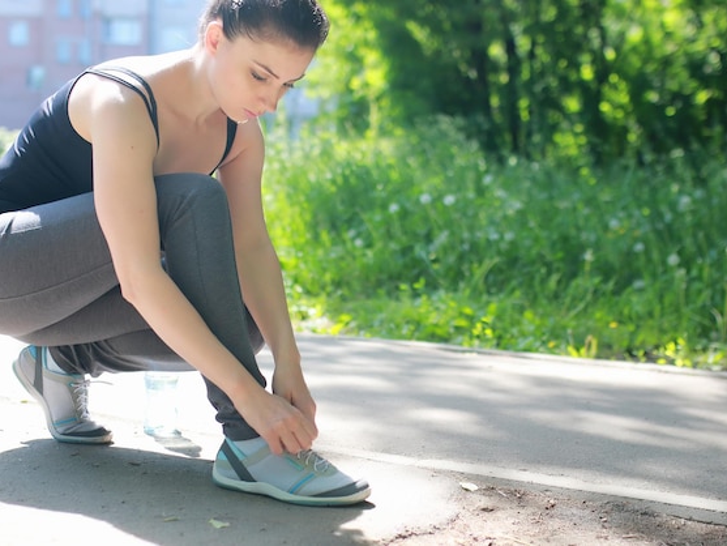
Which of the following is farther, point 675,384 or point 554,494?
point 675,384

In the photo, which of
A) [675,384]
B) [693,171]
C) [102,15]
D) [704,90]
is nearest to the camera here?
[675,384]

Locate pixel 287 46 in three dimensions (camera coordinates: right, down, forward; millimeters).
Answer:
(-160, -478, 2295)

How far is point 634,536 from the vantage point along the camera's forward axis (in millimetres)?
2269

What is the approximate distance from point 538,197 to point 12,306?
432cm

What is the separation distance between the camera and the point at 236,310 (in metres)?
2.30

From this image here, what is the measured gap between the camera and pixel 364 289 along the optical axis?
569 centimetres

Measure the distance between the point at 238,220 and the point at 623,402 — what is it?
5.02 ft

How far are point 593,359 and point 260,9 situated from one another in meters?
2.44

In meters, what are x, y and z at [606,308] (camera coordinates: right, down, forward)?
(1.13, 0.17, 5.04)

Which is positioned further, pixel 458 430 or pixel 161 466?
pixel 458 430

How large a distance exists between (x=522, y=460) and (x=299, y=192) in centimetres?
424

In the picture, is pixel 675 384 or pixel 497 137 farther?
pixel 497 137

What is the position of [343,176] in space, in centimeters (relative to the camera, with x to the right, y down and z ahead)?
(-12, -60, 683)

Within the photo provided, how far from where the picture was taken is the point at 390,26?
924 cm

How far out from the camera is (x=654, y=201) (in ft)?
20.4

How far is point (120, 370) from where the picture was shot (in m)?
2.65

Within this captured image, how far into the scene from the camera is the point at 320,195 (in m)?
6.71

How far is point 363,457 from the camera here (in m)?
2.75

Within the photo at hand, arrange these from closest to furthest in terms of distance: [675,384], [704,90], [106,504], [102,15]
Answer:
[106,504] < [675,384] < [704,90] < [102,15]

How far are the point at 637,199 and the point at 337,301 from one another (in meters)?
2.09

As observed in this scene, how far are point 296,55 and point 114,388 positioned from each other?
4.89 ft

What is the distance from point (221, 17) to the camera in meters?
2.35
